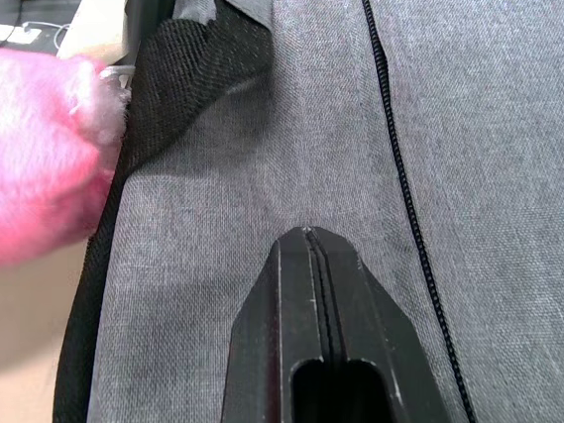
How far away from the viewer does the spot at pixel (201,332) sit in meters? That's 0.087 metres.
Can you tell if the spot at pixel (230,125) is more than 0.07 metres away from the camera? Answer yes or no. yes
Work out how far the spot at pixel (302,154) is from the camera's viewpoint. Use meters. 0.107 metres.
What's the distance between the spot at pixel (127,192) and the spot at pixel (302,154) in meters? About 0.047 metres, straight-line.
If I'm looking through this camera, how far away is the spot at pixel (127,192) in meters? 0.097 metres from the camera.
how far away is the spot at pixel (559,41) from the camera in this shot
Use meters. It's about 0.110 metres away.
